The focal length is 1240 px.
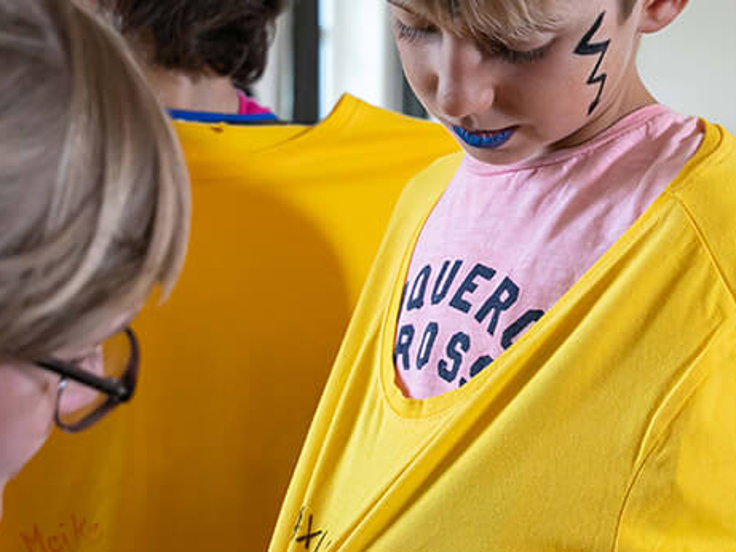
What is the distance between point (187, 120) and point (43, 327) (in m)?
0.59

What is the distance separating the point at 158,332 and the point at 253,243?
12 centimetres

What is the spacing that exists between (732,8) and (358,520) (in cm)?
710

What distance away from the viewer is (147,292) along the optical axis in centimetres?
69

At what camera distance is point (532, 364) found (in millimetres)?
758

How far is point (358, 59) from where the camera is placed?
592 centimetres

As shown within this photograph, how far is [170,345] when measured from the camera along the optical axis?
111 cm

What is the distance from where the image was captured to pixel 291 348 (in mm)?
1124

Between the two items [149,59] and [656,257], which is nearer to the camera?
[656,257]

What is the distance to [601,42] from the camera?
779 millimetres

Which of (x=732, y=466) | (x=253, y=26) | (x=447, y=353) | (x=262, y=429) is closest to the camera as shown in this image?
(x=732, y=466)

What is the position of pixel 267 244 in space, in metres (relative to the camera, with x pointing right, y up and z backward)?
(-0.09, 0.03, -1.15)

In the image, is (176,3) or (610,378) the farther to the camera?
(176,3)

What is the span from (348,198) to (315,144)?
6 centimetres

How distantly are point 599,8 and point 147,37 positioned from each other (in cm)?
62

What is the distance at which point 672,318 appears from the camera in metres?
0.70

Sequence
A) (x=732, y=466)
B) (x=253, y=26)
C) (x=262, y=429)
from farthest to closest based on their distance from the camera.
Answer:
(x=253, y=26), (x=262, y=429), (x=732, y=466)

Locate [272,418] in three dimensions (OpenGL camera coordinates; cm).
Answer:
(-8, -13, -111)

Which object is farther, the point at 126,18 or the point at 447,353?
the point at 126,18

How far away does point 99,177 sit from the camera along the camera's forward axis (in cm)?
64

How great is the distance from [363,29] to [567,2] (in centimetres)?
519

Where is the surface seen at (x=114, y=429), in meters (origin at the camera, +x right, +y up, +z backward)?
(-0.22, -0.13, -1.09)

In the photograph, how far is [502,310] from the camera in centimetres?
80
